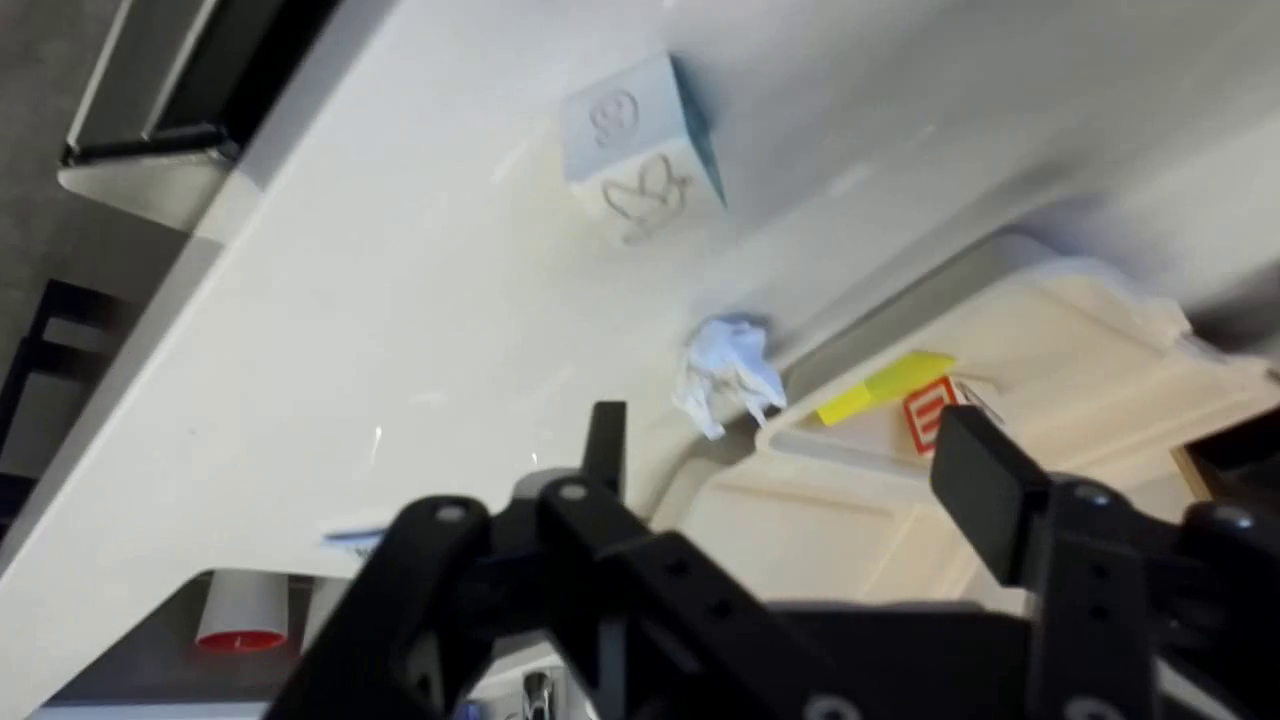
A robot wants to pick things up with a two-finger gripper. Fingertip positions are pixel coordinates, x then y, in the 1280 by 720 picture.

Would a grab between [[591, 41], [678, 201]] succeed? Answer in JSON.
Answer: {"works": true}

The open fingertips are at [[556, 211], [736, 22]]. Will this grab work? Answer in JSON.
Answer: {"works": true}

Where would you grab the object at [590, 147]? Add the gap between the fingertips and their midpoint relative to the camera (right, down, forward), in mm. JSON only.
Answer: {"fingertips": [[544, 175], [736, 90]], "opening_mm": 53, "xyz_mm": [-3, -57, 184]}

